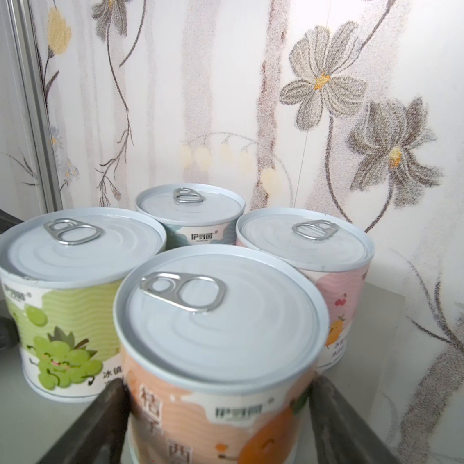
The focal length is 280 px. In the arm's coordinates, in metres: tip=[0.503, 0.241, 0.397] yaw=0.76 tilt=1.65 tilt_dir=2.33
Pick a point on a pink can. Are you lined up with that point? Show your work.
Pink can: pixel (312, 239)
Spot straight below the gripper: (214, 394)
Gap right in the image: about 0.053 m
Gap up in the image: about 0.073 m
Image right, in the arm's axes = (cos(yaw), sin(yaw)) = (cos(0.76), sin(0.76)) = (0.725, 0.689)
Image up, in the arm's axes = (-sin(yaw), cos(yaw)) = (-0.689, 0.725)
Move = gap right * image right + gap up * image up = 0.053 * (0.725, 0.689) + 0.073 * (-0.689, 0.725) = (-0.012, 0.089) m
New position = tip + move = (0.503, 0.241) + (-0.012, 0.089) = (0.491, 0.330) m
Distance to move = sqrt((-0.012)^2 + 0.089^2) = 0.090 m
Lined up (within 0.02 m)? 0.090 >= 0.02, so no
